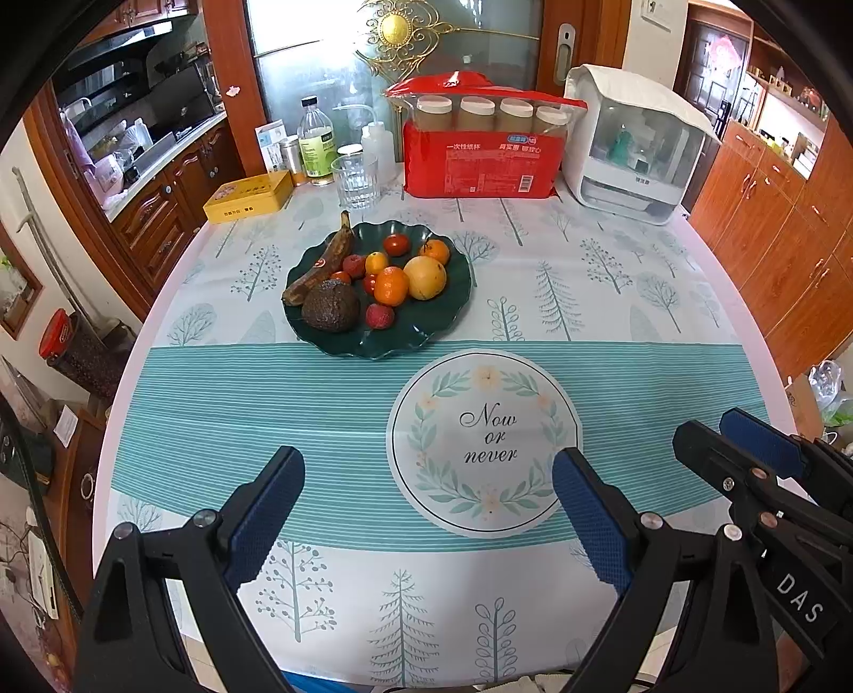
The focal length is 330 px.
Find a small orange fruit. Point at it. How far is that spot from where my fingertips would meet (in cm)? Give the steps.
Where the fingertips would meet: pixel (424, 447), depth ≈ 13.1 cm
Small orange fruit: pixel (392, 282), depth ≈ 35.7 cm
Ahead = object depth - fingertip depth = 35.7 - 13.1 = 22.6 cm
Right of the fingertips ≈ -3.6 cm
Down from the fingertips ≈ -12.2 cm
Distance = sqrt(ahead^2 + right^2 + down^2) = sqrt(22.6^2 + (-3.6)^2 + (-12.2)^2) = 25.9 cm
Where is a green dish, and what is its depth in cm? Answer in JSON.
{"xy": [419, 321], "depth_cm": 38.5}
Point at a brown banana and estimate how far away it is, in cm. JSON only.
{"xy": [339, 246], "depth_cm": 41.3}
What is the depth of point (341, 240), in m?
0.415
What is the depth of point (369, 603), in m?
0.233
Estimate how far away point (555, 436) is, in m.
0.316
